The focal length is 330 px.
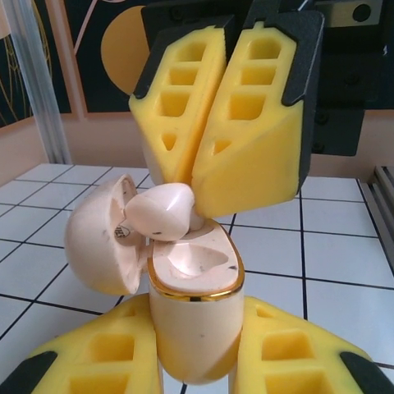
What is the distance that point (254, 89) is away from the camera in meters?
0.095

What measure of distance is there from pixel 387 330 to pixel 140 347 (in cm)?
33.0

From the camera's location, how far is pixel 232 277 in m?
0.070

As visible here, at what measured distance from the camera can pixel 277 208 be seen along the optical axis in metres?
0.528

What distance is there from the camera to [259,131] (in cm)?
8.7

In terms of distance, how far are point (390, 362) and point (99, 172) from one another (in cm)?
60.2

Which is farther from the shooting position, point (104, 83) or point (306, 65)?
point (104, 83)

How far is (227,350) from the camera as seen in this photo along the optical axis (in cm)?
7.0

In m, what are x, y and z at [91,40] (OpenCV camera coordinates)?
(-0.224, -0.333, 0.681)

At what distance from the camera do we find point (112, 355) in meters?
0.070

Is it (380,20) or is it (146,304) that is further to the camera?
(380,20)

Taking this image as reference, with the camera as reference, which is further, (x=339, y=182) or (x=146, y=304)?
(x=339, y=182)

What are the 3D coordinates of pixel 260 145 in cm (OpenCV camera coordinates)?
(1.7, -1.4, 8.7)

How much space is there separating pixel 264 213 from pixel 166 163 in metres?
0.440

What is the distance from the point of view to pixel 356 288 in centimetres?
36.4

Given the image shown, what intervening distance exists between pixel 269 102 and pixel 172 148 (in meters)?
0.031

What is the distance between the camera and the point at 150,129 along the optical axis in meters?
0.098

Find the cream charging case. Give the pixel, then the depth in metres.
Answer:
[196,321], 0.066 metres
